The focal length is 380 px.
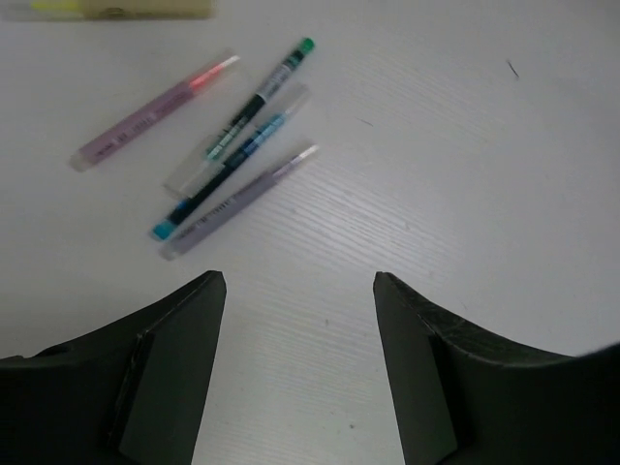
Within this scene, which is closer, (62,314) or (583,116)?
(62,314)

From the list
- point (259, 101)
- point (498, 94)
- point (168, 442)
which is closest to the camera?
point (168, 442)

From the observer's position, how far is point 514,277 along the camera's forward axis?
308 millimetres

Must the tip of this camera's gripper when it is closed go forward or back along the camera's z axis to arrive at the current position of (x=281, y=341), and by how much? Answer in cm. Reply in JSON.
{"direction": "forward", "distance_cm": 9.9}

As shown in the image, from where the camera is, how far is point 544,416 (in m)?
0.047

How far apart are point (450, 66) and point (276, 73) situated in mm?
148

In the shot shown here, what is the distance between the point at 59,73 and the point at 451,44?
0.285 meters

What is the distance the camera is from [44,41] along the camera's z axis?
0.222m

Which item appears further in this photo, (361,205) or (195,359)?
(361,205)

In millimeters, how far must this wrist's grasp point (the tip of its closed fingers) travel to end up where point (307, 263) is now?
108

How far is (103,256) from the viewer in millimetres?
222

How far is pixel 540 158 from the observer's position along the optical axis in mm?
326

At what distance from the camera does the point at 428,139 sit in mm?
294

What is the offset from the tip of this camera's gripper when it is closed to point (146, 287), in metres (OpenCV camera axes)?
(-0.094, 0.013, 0.078)

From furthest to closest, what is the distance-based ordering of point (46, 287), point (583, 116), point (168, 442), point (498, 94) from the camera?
point (583, 116)
point (498, 94)
point (46, 287)
point (168, 442)

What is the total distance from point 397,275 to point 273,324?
3.81 inches

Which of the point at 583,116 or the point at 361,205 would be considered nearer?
the point at 361,205

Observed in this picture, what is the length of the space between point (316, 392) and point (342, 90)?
213 millimetres

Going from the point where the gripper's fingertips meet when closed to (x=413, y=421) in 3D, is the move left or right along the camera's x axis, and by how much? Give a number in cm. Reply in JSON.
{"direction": "right", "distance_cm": 3.2}

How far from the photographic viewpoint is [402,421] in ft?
0.355

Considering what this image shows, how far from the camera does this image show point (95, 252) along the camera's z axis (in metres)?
0.221

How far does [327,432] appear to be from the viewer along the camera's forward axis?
252 mm

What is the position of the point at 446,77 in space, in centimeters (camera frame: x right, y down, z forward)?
(10.8, -12.9, 30.4)

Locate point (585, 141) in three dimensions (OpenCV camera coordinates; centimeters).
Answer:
(25.0, -8.8, 34.4)

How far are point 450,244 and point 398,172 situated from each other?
0.069 metres

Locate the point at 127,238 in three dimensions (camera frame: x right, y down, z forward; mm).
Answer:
(-111, 0, 226)

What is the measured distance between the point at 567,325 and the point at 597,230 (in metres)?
0.093
